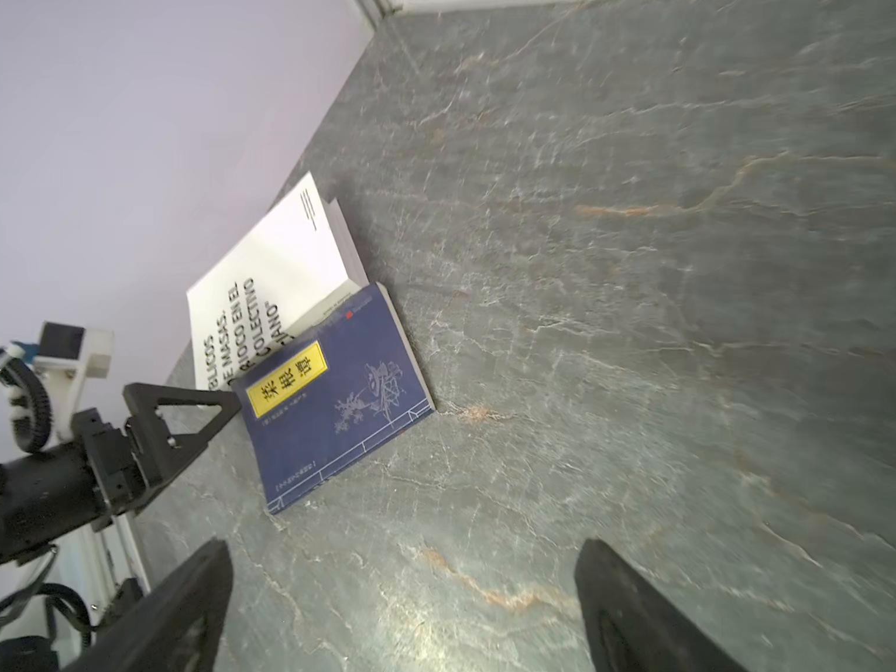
### From the camera's view, is my hand to the right of the yellow label?
Yes

### If you compare how far the navy book near (335, 393) and the white book near (292, 269) are from the gripper's fingertips, which one is farther?
white book

### To land on the white book near (292, 269), should the yellow label move up or down on screen?
up

### Determine whether a 64 cm forward translation of the gripper moves the fingertips beyond the point level with the yellow label.
Yes

